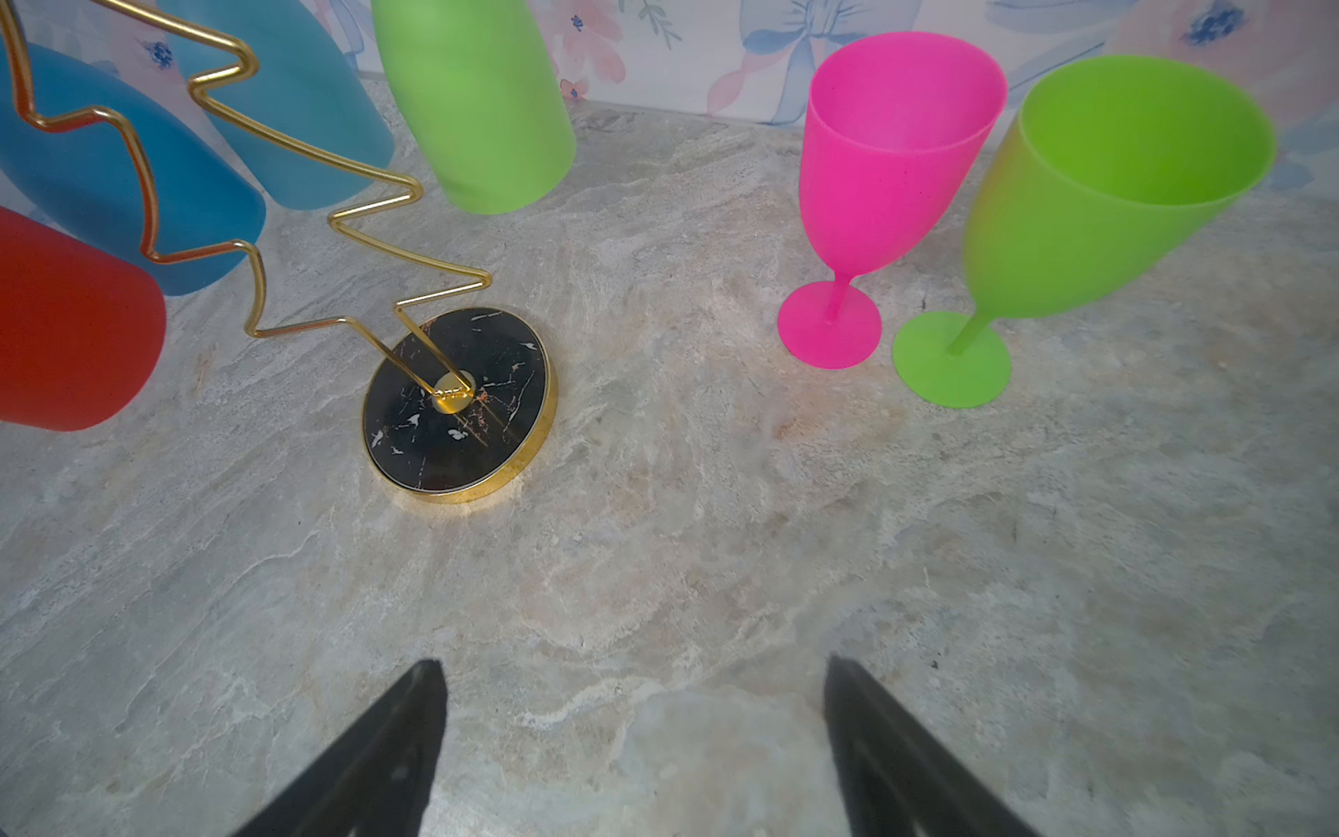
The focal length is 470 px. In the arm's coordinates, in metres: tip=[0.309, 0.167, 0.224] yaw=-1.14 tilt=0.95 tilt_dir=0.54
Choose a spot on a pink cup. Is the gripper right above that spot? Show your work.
Pink cup: pixel (909, 94)
Spot straight below the gripper: (680, 680)
Offset right in the image: about 0.139 m
Offset up in the image: about 0.253 m
Image right, in the arm's axes = (cos(yaw), sin(yaw)) = (cos(-1.14), sin(-1.14)) = (0.418, -0.909)
Image up, in the arm's axes = (-sin(yaw), cos(yaw)) = (0.909, 0.418)
Move = offset right * image right + offset up * image up = 0.139 * (0.418, -0.909) + 0.253 * (0.909, 0.418) = (0.288, -0.021) m
New position = tip + move = (0.309, 0.167) + (0.288, -0.021) = (0.597, 0.146) m
Length of the move = sqrt(0.288^2 + (-0.021)^2) = 0.289 m
Lined up (within 0.02 m)? 0.289 >= 0.02, so no
